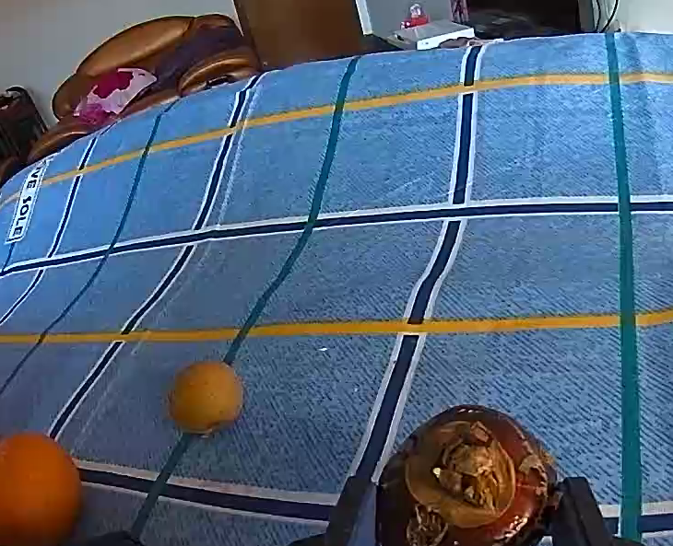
**I'd like the distance from the camera to the point at x=572, y=87. [millimetres]**
264

**Compare the point at x=360, y=367 with the point at x=555, y=16: which one is closer to the camera?**
point at x=360, y=367

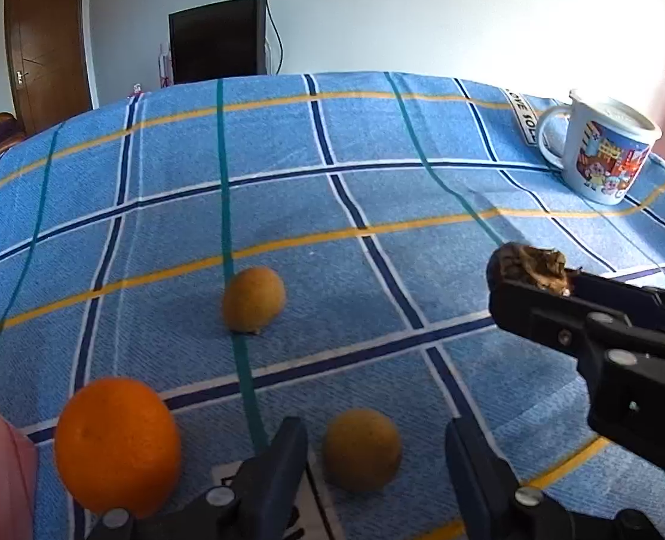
**I'd like the distance from the camera to the point at x=472, y=309. [millimetres]**
165

**Compare the point at x=185, y=399 with the point at x=129, y=275: which one is closer to the camera?**
point at x=185, y=399

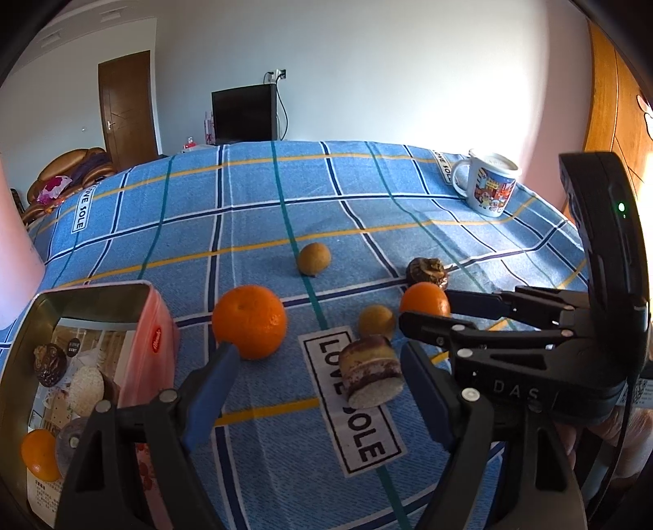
**I'd like the distance from the camera to the point at x=216, y=403. [millimetres]**
81

**Compare the point at x=480, y=202 with the point at x=336, y=443: which one is closer to the camera?**
point at x=336, y=443

